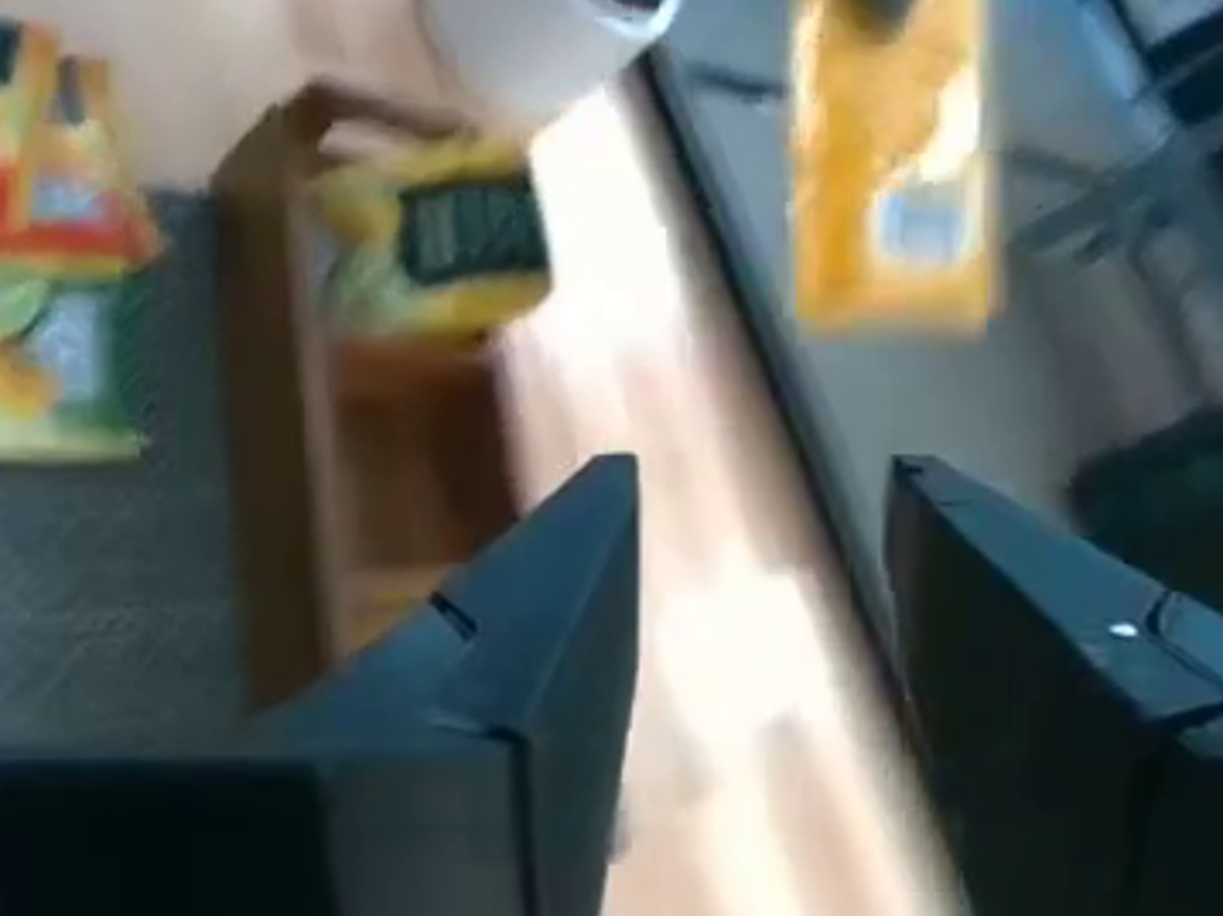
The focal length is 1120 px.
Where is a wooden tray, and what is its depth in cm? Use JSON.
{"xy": [370, 456], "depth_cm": 37.1}
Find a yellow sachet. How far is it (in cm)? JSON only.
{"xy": [896, 158], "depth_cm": 18.3}
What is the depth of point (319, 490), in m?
0.308
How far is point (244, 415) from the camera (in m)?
0.343
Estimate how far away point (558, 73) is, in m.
0.506
